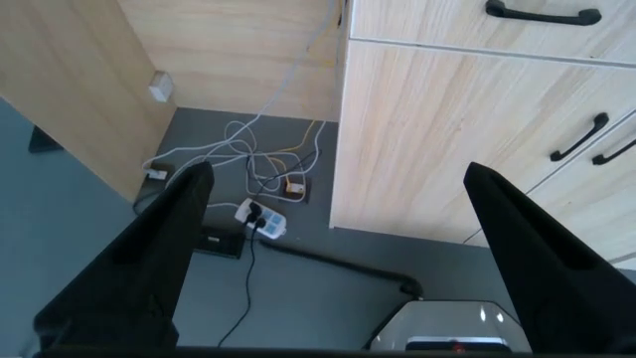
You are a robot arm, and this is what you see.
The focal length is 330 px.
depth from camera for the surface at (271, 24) 941 mm
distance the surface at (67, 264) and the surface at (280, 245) 664 mm
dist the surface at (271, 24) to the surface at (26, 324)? 1105 mm
